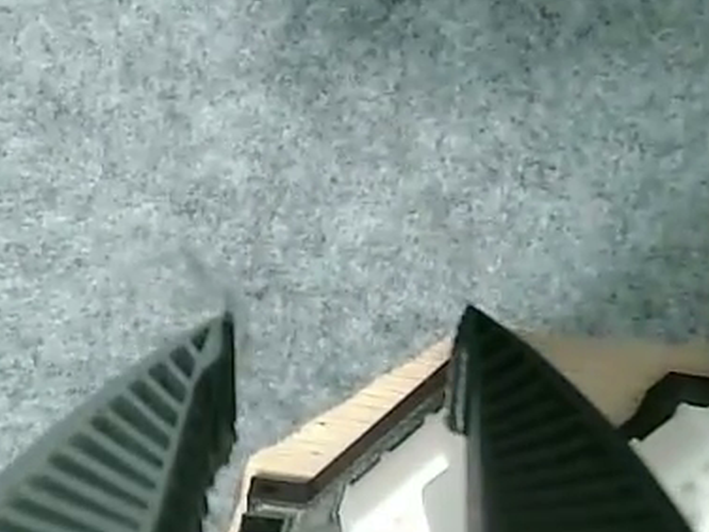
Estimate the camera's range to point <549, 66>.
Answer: About 171 millimeters.
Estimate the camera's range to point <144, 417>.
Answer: About 106 millimeters.
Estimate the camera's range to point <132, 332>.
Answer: About 184 millimeters.
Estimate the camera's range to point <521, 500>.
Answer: About 95 millimeters.
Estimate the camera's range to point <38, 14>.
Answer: About 147 millimeters.
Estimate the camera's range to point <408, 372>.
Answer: About 192 millimeters.
